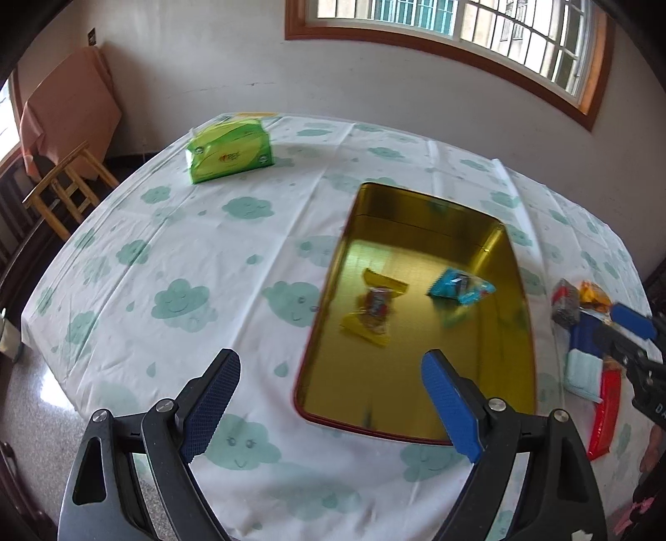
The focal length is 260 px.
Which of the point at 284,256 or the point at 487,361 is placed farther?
the point at 284,256

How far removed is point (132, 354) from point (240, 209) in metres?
0.214

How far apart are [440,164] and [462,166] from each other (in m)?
0.059

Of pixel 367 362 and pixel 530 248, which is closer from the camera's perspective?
pixel 367 362

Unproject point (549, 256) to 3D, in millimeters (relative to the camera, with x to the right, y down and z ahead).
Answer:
(340, -41, 292)

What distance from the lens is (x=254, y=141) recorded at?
0.327 m

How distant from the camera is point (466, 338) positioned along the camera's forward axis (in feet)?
0.700

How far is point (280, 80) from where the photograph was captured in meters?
0.951

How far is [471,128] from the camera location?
89.1 centimetres

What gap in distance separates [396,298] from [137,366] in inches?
10.02

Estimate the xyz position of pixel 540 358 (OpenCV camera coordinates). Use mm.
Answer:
(225, 80, 199)

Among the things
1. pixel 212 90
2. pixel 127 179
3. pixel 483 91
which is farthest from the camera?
pixel 212 90

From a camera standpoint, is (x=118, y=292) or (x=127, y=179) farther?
(x=127, y=179)

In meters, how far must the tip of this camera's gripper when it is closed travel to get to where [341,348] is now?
0.077

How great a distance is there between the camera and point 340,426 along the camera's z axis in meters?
0.128

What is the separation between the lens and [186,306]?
0.219 m

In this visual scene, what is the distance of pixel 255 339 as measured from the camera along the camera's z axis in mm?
206

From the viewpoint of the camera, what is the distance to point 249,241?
271 millimetres

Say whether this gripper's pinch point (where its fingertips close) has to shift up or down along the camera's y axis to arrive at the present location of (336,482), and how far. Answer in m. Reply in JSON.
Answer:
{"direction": "down", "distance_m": 0.107}

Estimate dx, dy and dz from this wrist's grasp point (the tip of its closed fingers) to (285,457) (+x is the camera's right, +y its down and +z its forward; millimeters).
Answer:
(-33, 90, 21)

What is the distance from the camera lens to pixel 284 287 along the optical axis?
238 millimetres

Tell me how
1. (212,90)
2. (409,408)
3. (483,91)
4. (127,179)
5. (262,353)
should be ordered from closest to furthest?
(409,408) < (262,353) < (127,179) < (483,91) < (212,90)

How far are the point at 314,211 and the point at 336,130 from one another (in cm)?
28.7

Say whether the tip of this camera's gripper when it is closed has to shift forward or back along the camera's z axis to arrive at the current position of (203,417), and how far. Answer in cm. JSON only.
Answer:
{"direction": "back", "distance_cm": 5.9}

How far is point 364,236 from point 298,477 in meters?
0.241

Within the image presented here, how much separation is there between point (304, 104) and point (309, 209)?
1079 millimetres

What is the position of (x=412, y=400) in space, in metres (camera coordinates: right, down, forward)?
(0.064, 0.093, 0.181)
